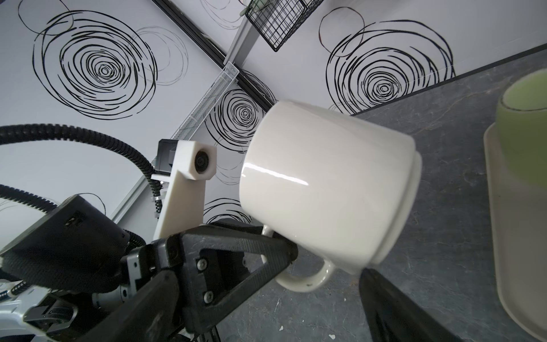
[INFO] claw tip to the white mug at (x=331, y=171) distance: 5.8 cm
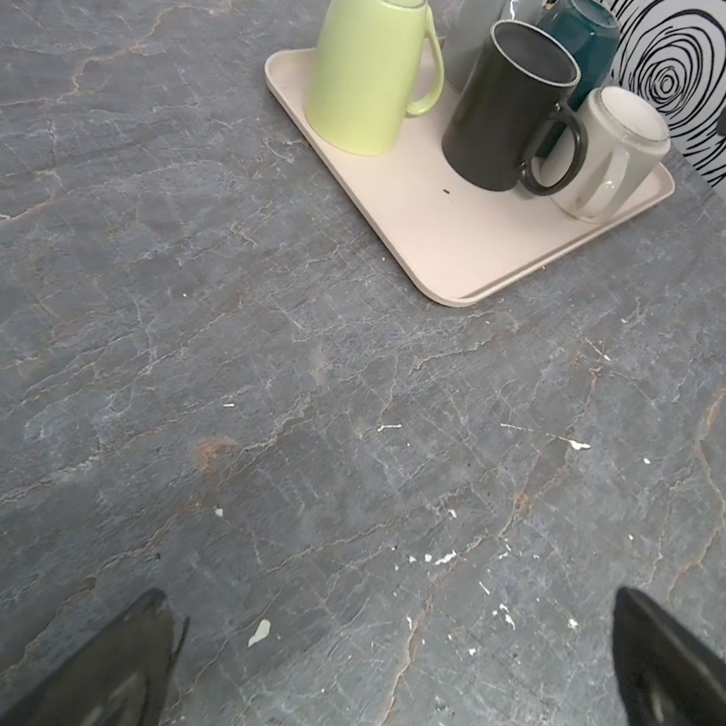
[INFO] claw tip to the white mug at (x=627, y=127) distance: 41.2 cm
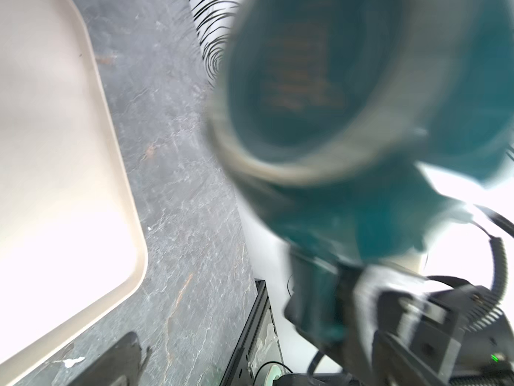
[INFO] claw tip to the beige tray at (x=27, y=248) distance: 17.9 cm
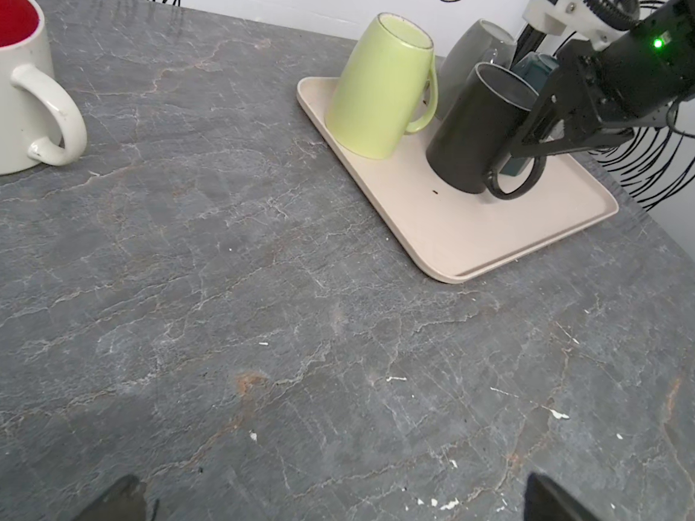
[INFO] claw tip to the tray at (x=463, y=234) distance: 33.2 cm
